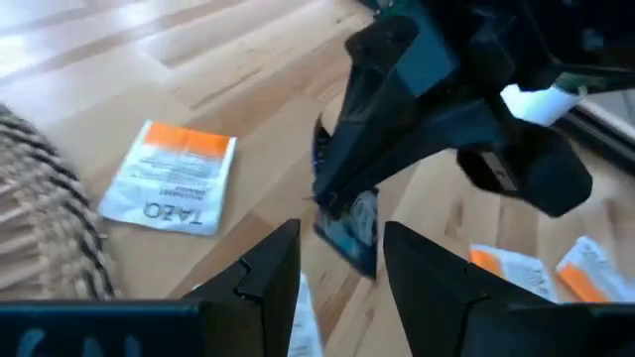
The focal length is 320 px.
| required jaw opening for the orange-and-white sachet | 0.066m |
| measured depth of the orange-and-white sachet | 0.206m |
